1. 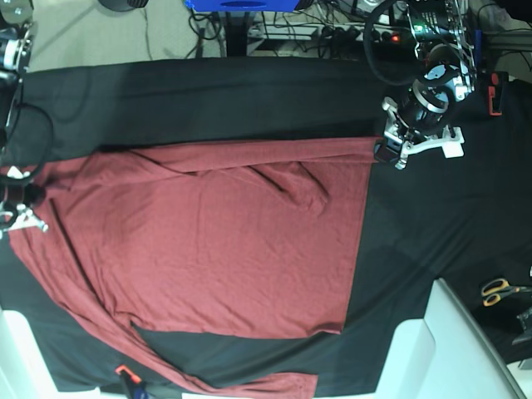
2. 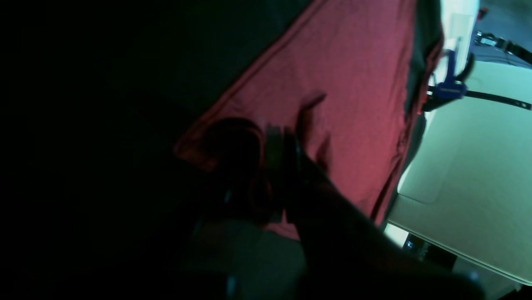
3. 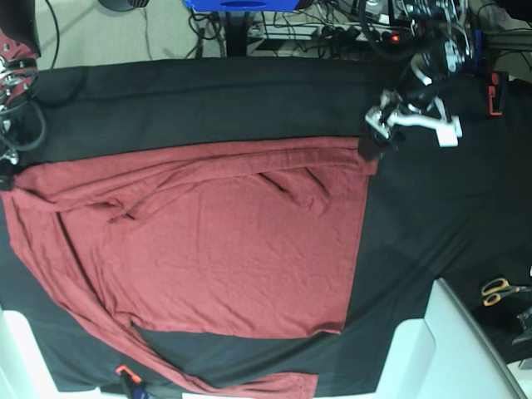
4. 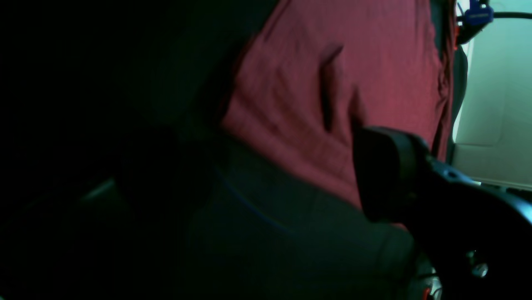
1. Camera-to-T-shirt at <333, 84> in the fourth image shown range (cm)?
22.8 centimetres or so.
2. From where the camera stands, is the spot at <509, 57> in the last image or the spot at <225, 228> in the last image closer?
The spot at <225, 228> in the last image, by the look of it.
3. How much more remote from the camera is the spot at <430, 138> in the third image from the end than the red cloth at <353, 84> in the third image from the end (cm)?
That's about 54.5 centimetres.
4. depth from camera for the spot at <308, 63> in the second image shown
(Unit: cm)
The spot at <308, 63> in the second image shown sits about 21.7 centimetres away.
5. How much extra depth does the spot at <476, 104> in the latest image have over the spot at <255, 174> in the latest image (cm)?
The gap is 53.6 centimetres.
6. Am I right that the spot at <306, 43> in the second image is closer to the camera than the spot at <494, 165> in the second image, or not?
yep
